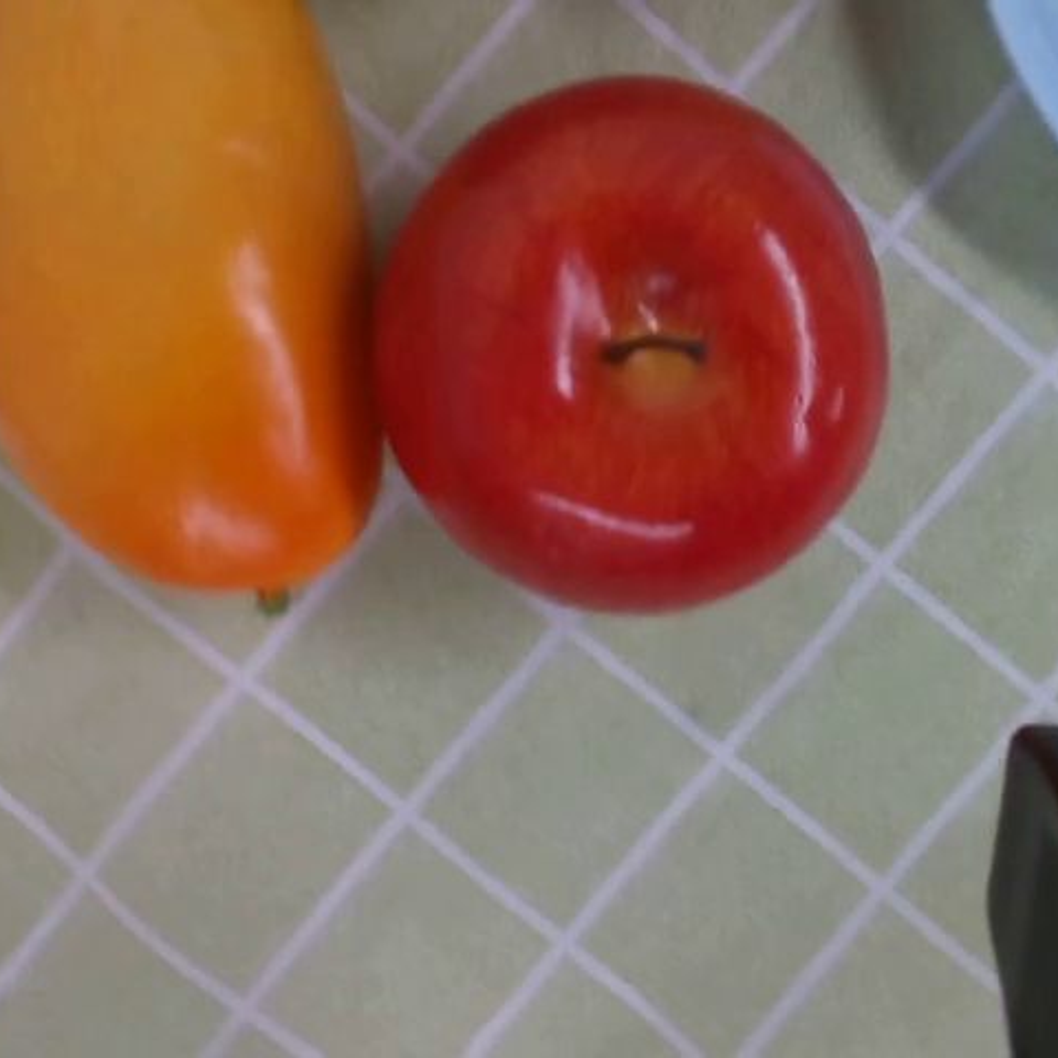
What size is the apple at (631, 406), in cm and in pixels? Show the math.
Physical size ≈ 7.6 cm
Edges: (631, 78), (631, 609)
Apparent size = 609 − 78 = 531 px
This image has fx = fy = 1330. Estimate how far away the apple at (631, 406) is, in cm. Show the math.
Depth = focal length × physical size / apparent size = 1330 × 7.6 / 531 = 19.0 cm
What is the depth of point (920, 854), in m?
0.256
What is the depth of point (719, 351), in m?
0.182
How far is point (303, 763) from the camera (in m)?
0.254
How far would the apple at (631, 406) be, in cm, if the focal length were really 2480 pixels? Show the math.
Depth = focal length × physical size / apparent size = 2480 × 7.6 / 531 = 35.5 cm
